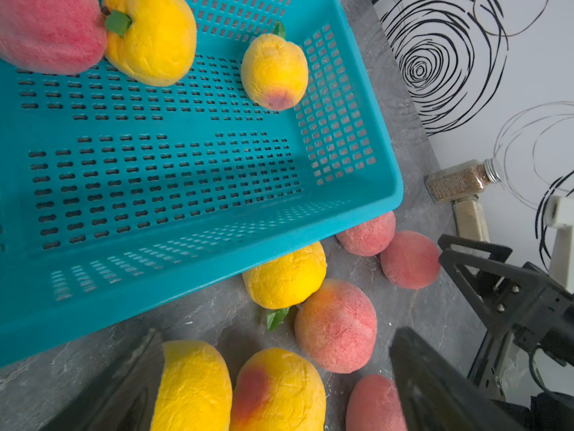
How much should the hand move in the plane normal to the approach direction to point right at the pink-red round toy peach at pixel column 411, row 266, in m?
right 0.173 m, down 0.173 m
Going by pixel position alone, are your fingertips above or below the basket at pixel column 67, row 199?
below
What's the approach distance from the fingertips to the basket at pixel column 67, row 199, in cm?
12.0 cm
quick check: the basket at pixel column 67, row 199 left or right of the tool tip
left
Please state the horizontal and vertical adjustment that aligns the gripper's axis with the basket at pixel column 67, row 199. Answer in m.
left 0.155 m, down 0.021 m
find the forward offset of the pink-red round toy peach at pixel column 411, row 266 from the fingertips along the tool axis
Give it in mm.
217 mm
